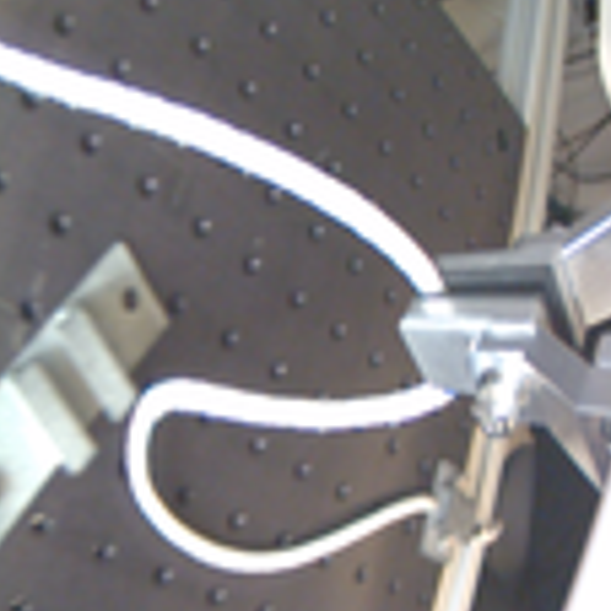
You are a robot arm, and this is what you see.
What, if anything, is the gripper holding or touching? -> A white cable or cord
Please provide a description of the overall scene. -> A metal gripper reaches in from the right over a dark board covered with a regular grid of holes, and a thick white cable or cord passes through its jaws. Below the gripper, the white cord curves into a loop and ends near a small fitting at the board's edge. A pale metal bracket lies at the left, and some thin dark wires are visible in the background at the upper right.
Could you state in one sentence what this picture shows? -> The picture shows a metal gripper on a white, cord-like item above a dark perforated surface, with a pale metal bracket to the left.
How far would I have to move to get from the black perforated bench at column 213, row 327 to the metal bracket at column 51, row 408 in a straight line? -> 7.8 centimeters
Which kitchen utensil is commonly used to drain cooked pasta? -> A colander
